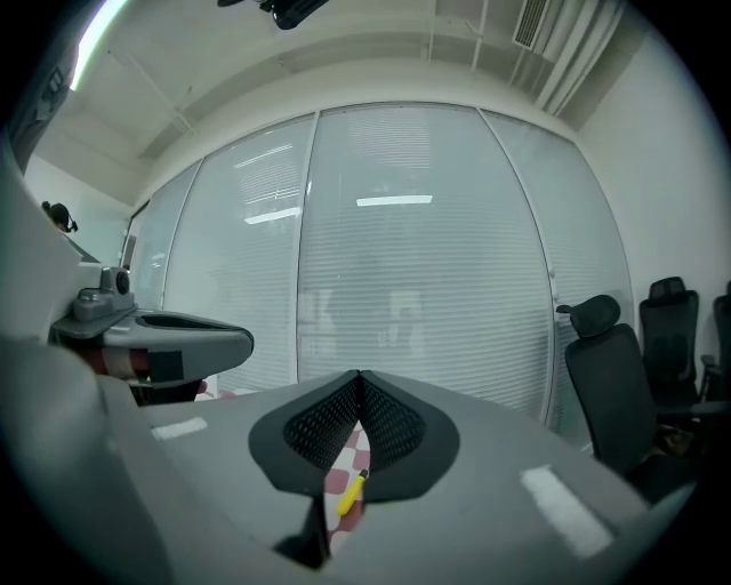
**Question:** Tell me how far into the scene the spot at pixel (401, 253) sits, measured from the camera. Use centimetres. Roughly is fine. Write numbers in words.
**Answer:** Sixty-one centimetres

**Question:** Hey, which is nearer the camera, the spot at pixel (350, 202) or the spot at pixel (371, 338)?
**Answer:** The spot at pixel (371, 338)

**Question:** camera to the spot at pixel (314, 338) distance pls
Use centimetres. Roughly is fine. Write numbers in words.
**Answer:** Sixty centimetres

**Question:** How far back from the lens is the spot at pixel (250, 145)? Use centimetres. Roughly is fine. Write numbers in words.
**Answer:** Eighty-four centimetres

**Question:** Has the spot at pixel (489, 369) got more than 20 centimetres of space between it and the camera?
**Answer:** Yep

**Question:** Range to the spot at pixel (320, 209)? Use centimetres. Roughly is fine. Write numbers in words.
**Answer:** Sixty-eight centimetres

**Question:** How much is the distance from the spot at pixel (320, 209) to the spot at pixel (314, 338)? Use centimetres. Roughly is fine. Write numbers in words.
**Answer:** Fifty-two centimetres

